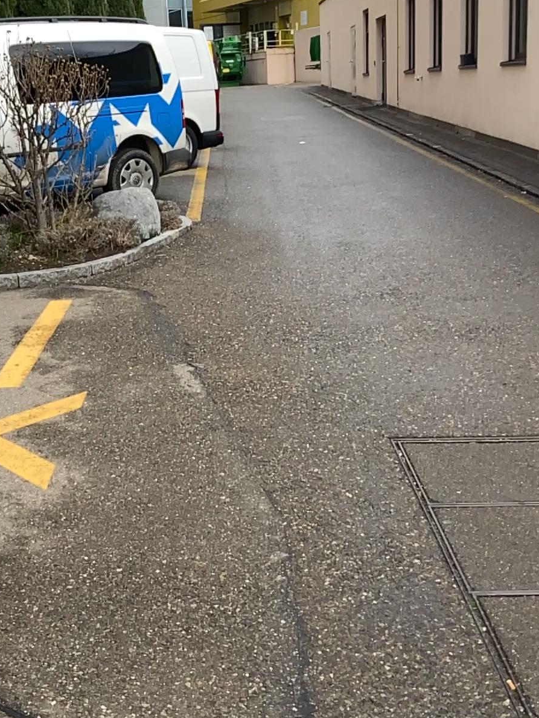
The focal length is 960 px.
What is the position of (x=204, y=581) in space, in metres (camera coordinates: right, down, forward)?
(-0.20, 0.66, 2.91)

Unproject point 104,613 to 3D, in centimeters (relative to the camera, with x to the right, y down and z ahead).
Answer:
(-46, 71, 273)

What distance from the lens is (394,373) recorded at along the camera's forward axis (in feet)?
15.5

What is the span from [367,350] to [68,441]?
1.79 m

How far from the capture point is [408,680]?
2473mm

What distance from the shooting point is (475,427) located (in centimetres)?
406

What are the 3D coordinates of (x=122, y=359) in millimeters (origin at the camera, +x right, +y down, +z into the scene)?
(-756, 5, 4936)

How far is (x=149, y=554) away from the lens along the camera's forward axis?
305cm

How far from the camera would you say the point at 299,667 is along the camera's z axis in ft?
8.29

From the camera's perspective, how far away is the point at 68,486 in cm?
351

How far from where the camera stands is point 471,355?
16.3 feet

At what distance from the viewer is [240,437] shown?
157 inches

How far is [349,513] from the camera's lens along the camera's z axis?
11.0ft
